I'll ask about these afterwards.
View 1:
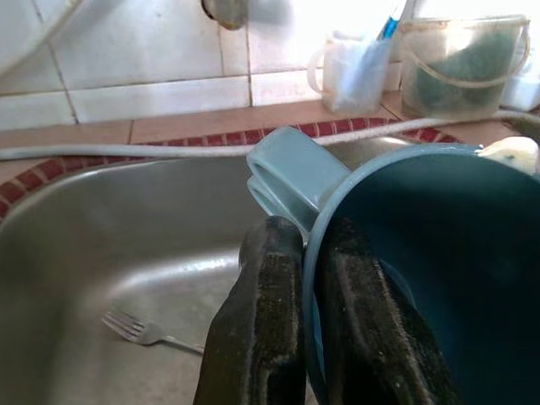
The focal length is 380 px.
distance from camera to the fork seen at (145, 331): 36.9 centimeters
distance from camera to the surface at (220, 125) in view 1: 38.9 centimeters
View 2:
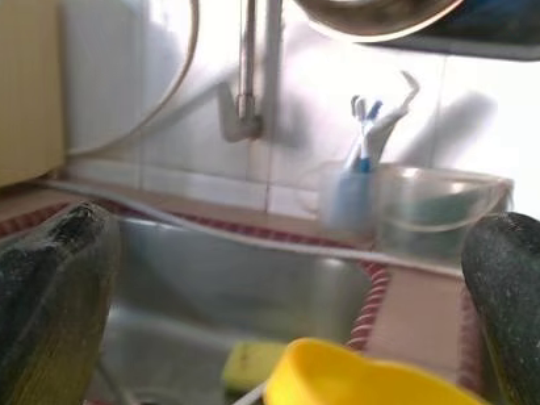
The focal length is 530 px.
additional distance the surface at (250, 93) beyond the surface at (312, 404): 46.2 centimeters
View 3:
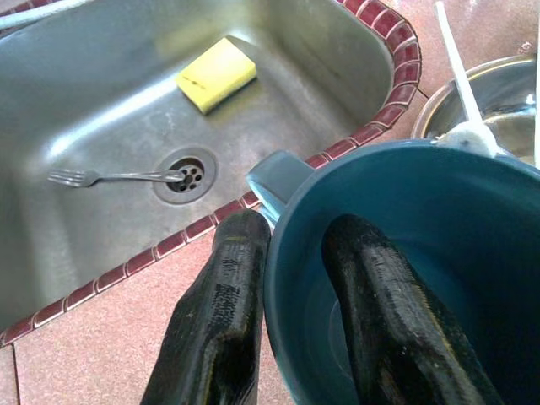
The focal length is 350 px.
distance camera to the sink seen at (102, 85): 42.9 centimeters
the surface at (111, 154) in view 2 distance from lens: 74.0 centimeters
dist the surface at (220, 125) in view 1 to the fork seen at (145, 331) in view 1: 22.3 centimeters
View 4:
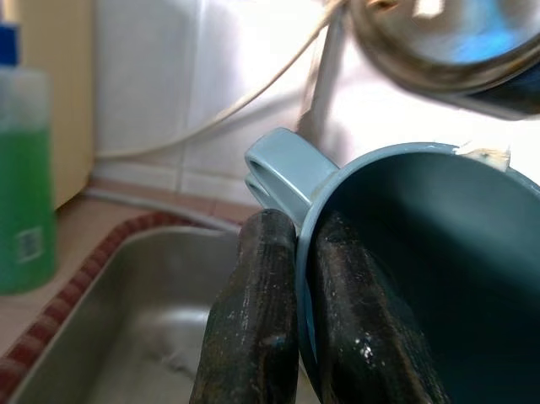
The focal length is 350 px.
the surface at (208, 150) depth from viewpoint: 48.3 centimeters
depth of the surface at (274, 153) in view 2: 65.8 centimeters
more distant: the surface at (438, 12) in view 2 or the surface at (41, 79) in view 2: the surface at (41, 79) in view 2
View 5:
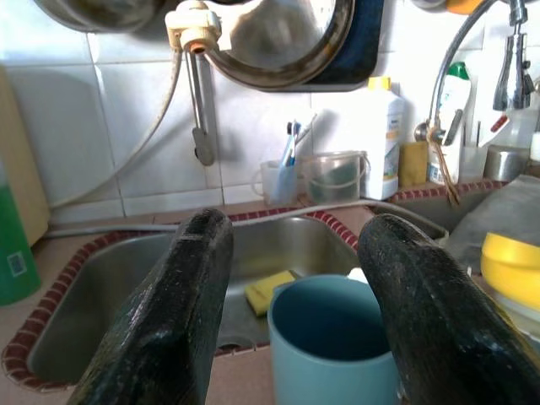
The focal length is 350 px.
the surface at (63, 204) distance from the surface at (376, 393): 61.0 centimeters
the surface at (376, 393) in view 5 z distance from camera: 17.1 centimeters
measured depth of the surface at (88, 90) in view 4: 40.4 centimeters
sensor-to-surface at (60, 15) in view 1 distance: 33.1 centimeters
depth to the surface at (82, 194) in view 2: 68.5 centimeters
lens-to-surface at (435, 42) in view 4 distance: 38.6 centimeters
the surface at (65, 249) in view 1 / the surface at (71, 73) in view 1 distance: 17.2 centimeters
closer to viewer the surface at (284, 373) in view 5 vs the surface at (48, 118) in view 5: the surface at (284, 373) in view 5
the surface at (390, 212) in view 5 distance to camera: 64.8 centimeters
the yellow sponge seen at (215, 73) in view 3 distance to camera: 44.3 centimeters
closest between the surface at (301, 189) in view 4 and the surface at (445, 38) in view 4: the surface at (301, 189) in view 4
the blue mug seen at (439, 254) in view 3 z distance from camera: 12.3 centimeters
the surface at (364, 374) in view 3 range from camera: 6.3 centimeters
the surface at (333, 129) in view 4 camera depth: 48.0 centimeters
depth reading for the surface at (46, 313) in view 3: 19.2 centimeters
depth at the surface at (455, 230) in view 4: 10.0 centimeters
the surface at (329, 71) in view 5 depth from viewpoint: 60.7 centimeters
